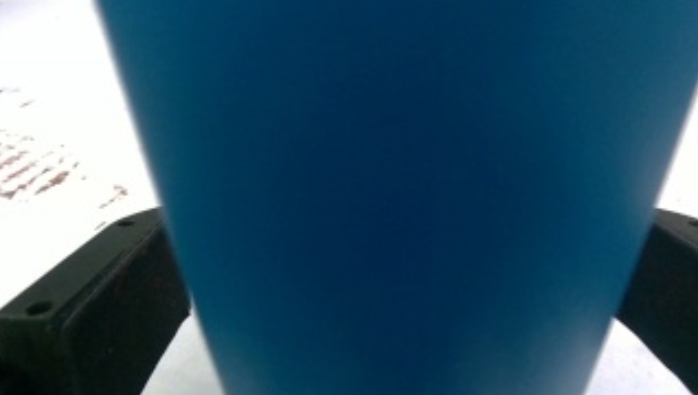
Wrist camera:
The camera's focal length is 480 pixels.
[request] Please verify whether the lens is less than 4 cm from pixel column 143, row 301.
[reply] no
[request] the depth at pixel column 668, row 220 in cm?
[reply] 8.3 cm
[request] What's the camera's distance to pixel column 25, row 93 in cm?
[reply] 28.0 cm
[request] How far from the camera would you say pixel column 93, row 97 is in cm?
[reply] 27.1 cm
